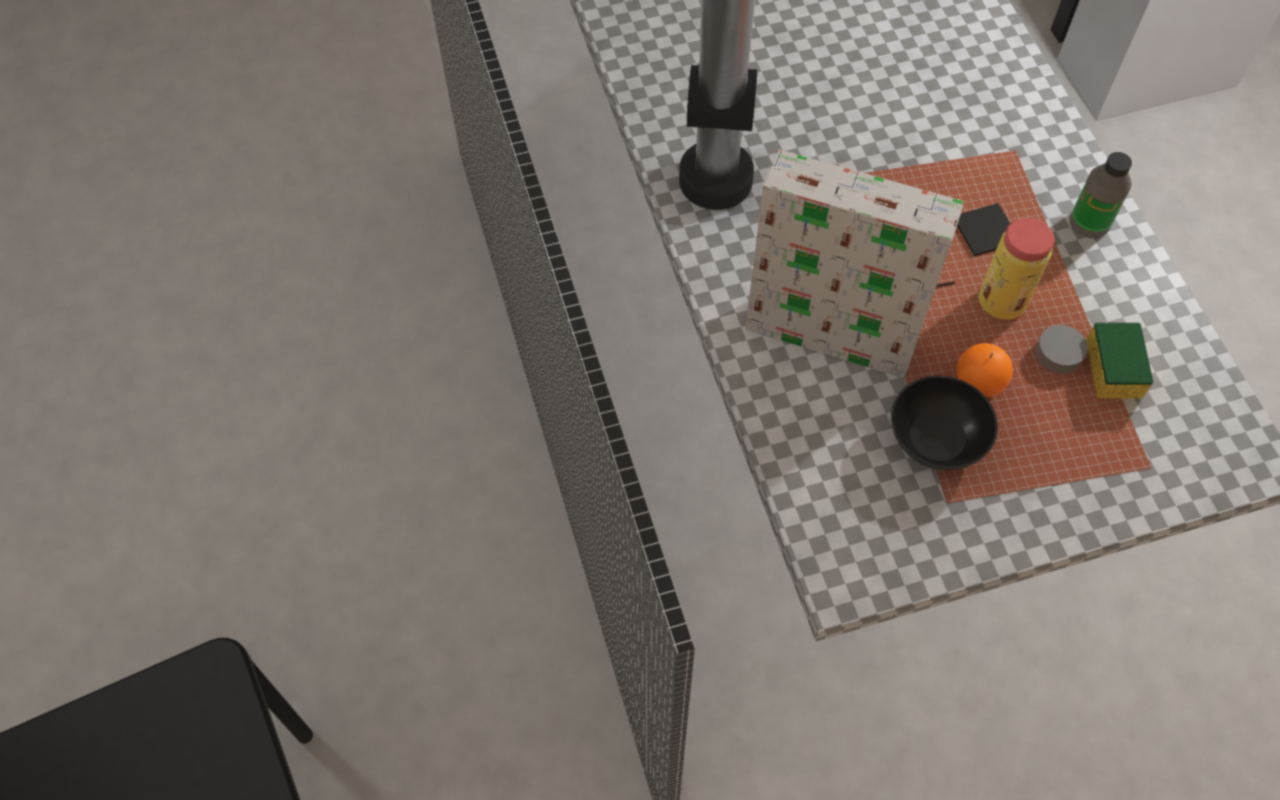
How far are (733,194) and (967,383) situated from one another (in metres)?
0.397

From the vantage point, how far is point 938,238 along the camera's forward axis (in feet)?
4.325

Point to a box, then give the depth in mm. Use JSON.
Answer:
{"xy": [847, 261], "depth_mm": 1405}

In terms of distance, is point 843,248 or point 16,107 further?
point 16,107

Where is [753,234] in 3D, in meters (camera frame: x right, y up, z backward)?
(0.149, 0.218, -1.669)

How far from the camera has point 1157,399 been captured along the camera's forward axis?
5.060 feet

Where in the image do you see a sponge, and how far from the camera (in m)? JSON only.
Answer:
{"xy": [1119, 360], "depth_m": 1.523}

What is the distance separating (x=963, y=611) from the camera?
2317 millimetres

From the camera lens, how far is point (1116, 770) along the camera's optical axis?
7.132 ft

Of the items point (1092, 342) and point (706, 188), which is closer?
point (1092, 342)

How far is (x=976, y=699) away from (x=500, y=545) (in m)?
0.905

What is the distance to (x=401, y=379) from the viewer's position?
256.7cm

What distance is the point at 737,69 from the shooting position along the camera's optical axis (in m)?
1.460

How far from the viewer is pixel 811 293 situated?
1479mm

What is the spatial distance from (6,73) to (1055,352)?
8.414ft

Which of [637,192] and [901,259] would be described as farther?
[637,192]

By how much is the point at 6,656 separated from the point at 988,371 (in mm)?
1810

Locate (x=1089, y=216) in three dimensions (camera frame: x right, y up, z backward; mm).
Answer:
(578, 236, -1631)

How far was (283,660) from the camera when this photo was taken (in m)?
2.278
